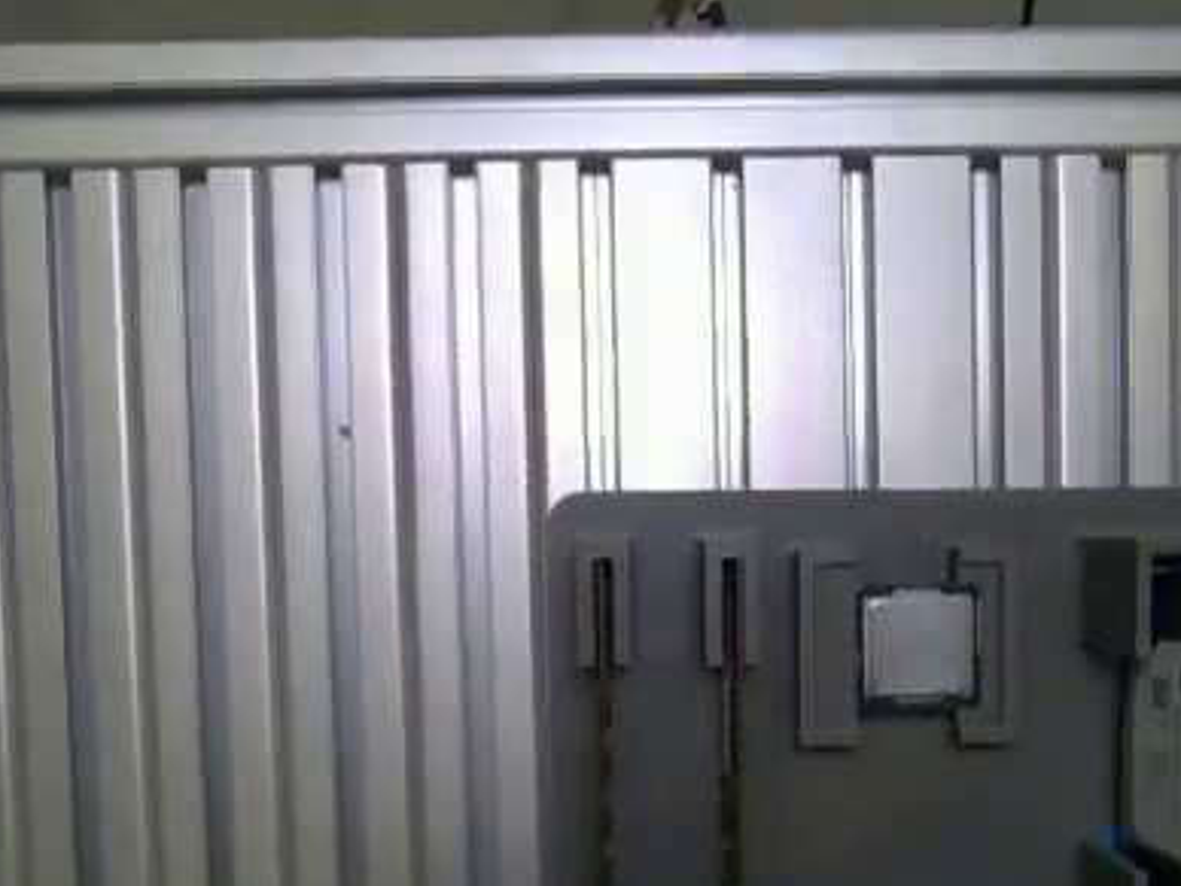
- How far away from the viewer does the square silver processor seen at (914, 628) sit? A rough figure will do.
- ~35 centimetres
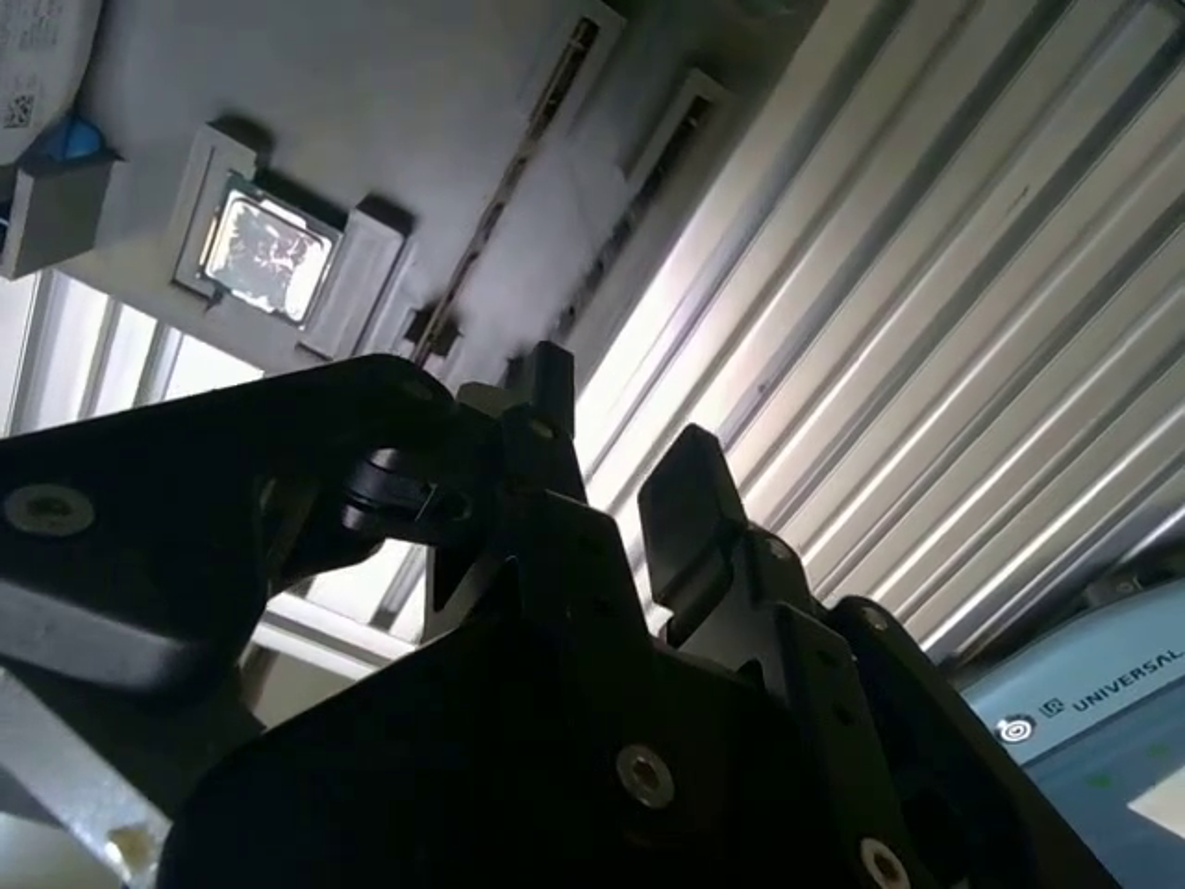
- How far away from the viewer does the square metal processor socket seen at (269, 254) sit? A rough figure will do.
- ~23 centimetres
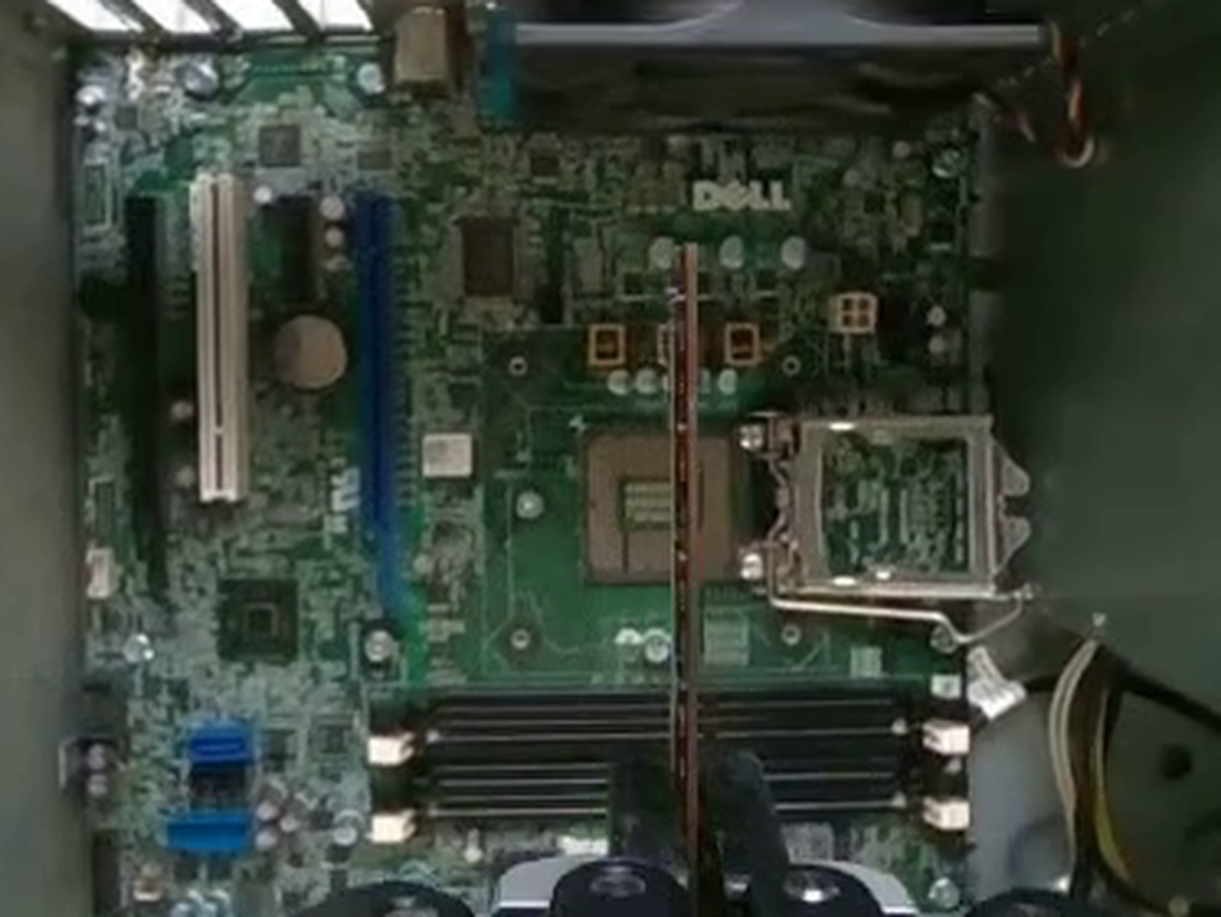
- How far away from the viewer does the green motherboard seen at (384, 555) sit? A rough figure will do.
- ~36 centimetres
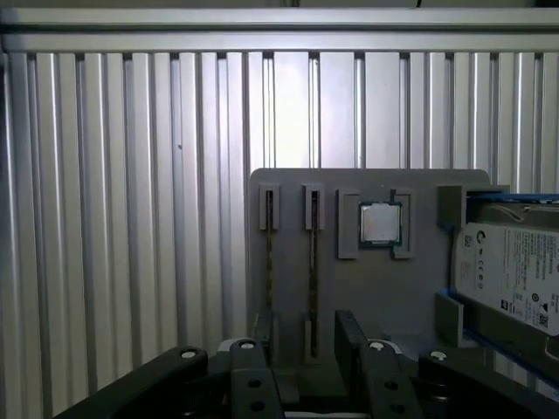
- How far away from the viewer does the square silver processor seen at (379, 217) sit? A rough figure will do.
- ~28 centimetres
